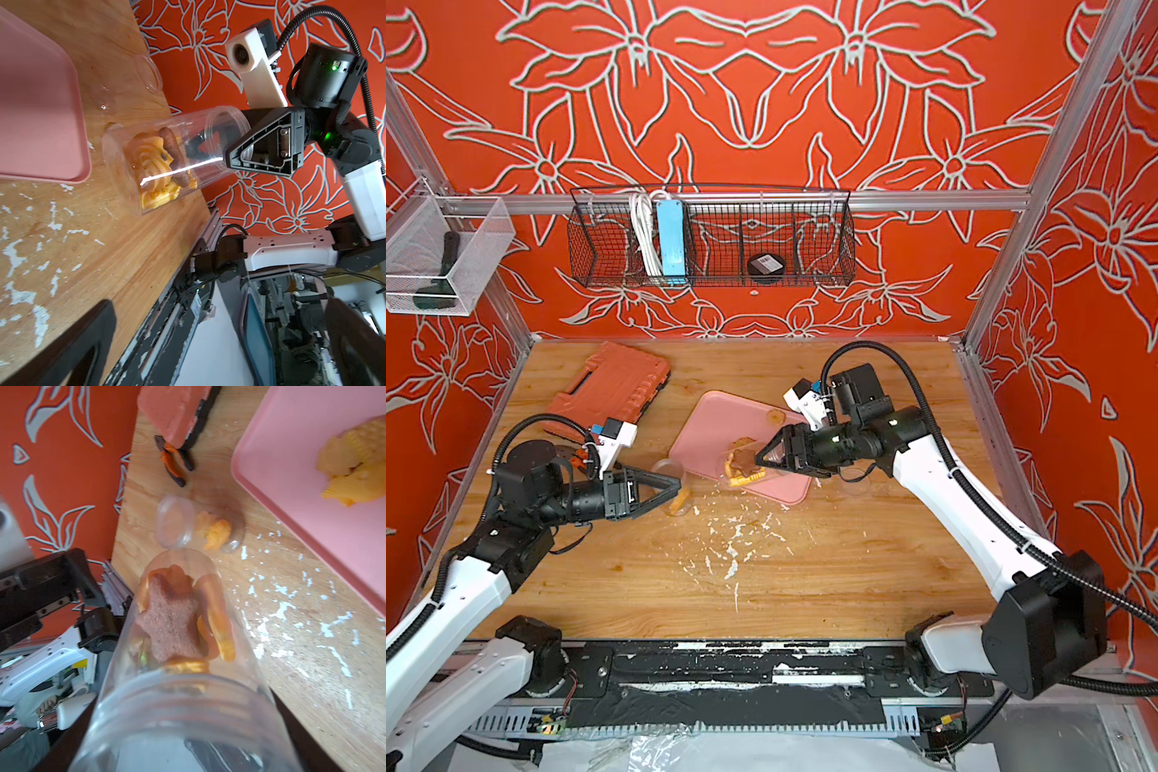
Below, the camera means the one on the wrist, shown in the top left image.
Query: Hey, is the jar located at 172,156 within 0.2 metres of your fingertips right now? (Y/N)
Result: Y
